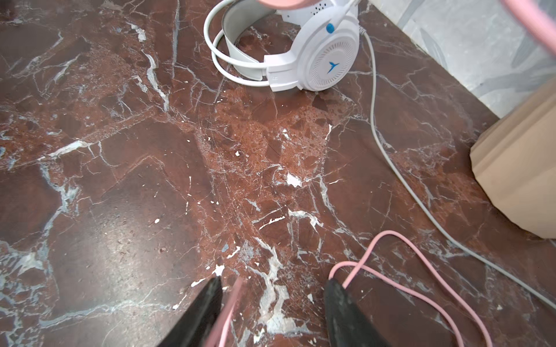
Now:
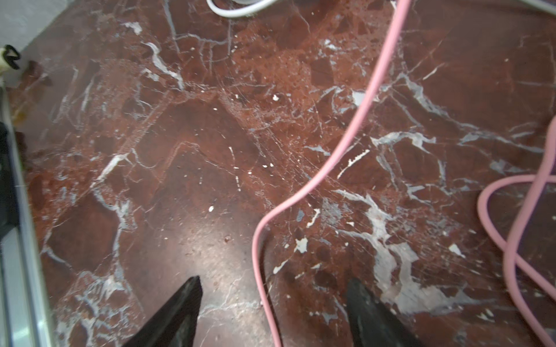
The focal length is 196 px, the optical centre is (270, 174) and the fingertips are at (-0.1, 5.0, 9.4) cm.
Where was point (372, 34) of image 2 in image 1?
[312, 140]
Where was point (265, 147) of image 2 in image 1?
[217, 188]
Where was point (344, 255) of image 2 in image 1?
[245, 284]
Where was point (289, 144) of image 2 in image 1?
[235, 192]
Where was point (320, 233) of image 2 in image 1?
[235, 264]
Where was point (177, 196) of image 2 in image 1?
[130, 200]
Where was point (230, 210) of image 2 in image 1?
[173, 227]
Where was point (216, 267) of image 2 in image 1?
[145, 270]
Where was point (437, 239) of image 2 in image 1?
[303, 288]
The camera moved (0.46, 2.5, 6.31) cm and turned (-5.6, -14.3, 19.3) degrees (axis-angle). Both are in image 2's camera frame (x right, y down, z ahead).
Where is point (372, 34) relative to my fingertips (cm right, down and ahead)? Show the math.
In image 1: (312, 140)
Lens distortion: small, but non-square pixels can throw off triangulation
Depth: about 18.1 cm
Right of the camera: about 9.5 cm
Down from the camera: about -12.2 cm
Offset = (right, down, depth) - fingertips = (9.5, -12.2, 18.1) - (-0.1, 5.0, 9.4) = (9.6, -17.2, 8.7) cm
Would closing now pinch that exact spot? no
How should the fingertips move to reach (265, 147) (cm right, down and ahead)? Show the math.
In image 1: (217, 188)
Lens distortion: small, but non-square pixels can throw off triangulation
Depth: about 17.7 cm
Right of the camera = (x - centre x) * depth / focal length = (265 - 270) * 17.7 / 196 = -0.5 cm
Down from the camera = (y - centre y) * depth / focal length = (147 - 174) * 17.7 / 196 = -2.4 cm
Offset = (right, down, depth) - fingertips = (-0.5, -2.4, 17.7) - (-0.1, 5.0, 9.4) = (-0.4, -7.4, 8.3) cm
Would closing now pinch that exact spot? no
